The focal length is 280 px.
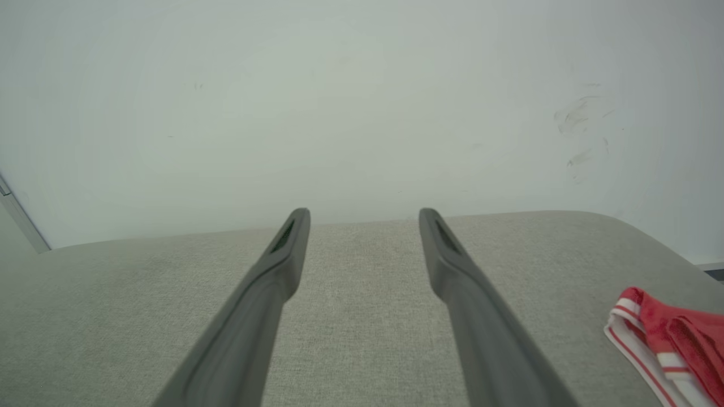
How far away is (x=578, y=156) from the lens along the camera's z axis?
548 millimetres

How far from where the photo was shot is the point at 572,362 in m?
0.206

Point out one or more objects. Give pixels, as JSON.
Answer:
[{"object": "garment", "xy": [667, 333]}]

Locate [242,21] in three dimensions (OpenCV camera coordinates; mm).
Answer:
(-217, -332, 502)

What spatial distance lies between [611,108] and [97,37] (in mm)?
1022

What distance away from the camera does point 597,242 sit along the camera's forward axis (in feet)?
1.114

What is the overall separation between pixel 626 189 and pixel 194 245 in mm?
856

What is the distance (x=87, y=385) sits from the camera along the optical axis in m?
0.230

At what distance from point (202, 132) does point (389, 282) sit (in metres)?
0.524

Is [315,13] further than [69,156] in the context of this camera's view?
No

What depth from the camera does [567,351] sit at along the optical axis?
0.214 metres

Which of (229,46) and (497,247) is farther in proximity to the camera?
(229,46)

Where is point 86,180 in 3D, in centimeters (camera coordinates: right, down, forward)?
(-68.7, -5.2, 66.9)

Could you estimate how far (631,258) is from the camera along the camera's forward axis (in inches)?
12.07

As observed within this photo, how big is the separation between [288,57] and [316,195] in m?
0.282

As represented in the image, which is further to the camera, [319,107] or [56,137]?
[56,137]

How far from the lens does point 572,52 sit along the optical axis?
1.559 feet

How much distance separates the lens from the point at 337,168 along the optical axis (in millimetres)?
597
